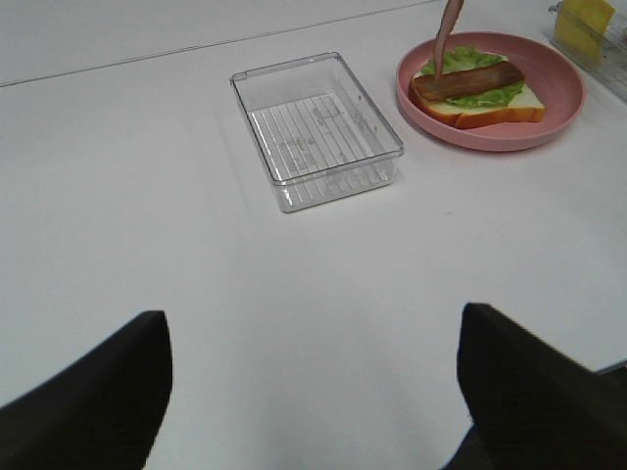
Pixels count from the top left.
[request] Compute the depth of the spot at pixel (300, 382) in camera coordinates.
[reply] The camera is 36.3 centimetres from the spot at pixel (300, 382).
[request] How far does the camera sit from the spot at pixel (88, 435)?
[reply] That's 7.9 centimetres.
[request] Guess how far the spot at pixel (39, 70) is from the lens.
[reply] Looks like 65.9 centimetres.
